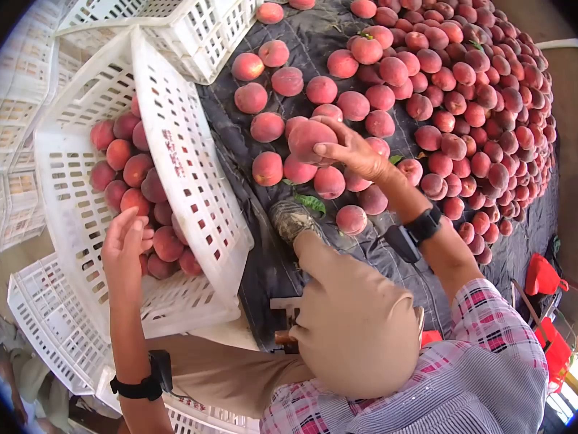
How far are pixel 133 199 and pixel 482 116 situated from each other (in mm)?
966

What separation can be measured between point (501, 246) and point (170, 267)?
1271 millimetres

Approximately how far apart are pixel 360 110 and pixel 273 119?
0.211 meters

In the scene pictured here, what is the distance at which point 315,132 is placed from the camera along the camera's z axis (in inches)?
11.84

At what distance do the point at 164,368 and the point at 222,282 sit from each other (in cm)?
17.4

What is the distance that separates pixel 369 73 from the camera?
0.467 m

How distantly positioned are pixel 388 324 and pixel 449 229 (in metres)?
0.233

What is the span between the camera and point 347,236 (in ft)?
1.929

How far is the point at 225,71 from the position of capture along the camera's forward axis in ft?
1.576

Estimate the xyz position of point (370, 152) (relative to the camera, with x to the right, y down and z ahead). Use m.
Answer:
(0.122, -0.097, 0.308)

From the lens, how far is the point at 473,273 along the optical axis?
9.85 inches

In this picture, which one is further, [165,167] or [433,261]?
[433,261]

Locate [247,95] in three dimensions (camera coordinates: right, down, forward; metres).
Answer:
(-0.098, -0.284, 0.456)

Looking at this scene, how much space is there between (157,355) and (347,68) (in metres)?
0.709

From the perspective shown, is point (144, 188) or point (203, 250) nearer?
point (203, 250)

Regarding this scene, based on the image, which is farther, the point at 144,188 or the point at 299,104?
the point at 299,104

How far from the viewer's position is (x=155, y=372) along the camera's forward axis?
22.0cm

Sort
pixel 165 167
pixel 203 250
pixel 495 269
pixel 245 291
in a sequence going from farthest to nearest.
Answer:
pixel 495 269 → pixel 245 291 → pixel 203 250 → pixel 165 167

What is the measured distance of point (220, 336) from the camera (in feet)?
2.148

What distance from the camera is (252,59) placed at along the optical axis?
17.37 inches

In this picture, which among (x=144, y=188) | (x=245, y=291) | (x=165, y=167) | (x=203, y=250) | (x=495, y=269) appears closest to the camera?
(x=165, y=167)

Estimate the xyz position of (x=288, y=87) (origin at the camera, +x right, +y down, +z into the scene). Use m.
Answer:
(-0.004, -0.313, 0.472)

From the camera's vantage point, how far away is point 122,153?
37.6 centimetres
